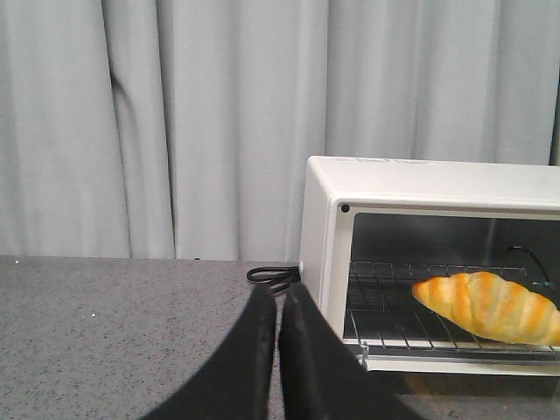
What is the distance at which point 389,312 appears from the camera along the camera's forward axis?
549 mm

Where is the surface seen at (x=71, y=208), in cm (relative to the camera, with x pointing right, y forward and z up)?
(-34.2, 70.9, -2.6)

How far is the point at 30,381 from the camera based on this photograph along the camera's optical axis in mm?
438

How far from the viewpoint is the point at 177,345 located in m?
0.504

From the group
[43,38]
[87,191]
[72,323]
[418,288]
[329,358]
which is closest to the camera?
[329,358]

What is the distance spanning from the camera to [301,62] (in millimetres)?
655

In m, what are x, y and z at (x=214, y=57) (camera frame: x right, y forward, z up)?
(-0.098, 0.648, 0.202)

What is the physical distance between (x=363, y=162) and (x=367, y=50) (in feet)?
0.690

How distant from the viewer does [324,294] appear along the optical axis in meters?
0.421

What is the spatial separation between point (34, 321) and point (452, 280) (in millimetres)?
494

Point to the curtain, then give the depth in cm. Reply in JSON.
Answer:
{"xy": [175, 122], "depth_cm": 67.0}

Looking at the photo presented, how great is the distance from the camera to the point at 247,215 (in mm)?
732

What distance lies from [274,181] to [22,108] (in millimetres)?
404

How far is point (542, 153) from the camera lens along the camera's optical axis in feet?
2.385

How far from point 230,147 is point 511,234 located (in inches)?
16.51

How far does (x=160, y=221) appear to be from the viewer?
0.710 meters

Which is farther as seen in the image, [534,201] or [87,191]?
[87,191]

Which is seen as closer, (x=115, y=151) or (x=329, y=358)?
(x=329, y=358)
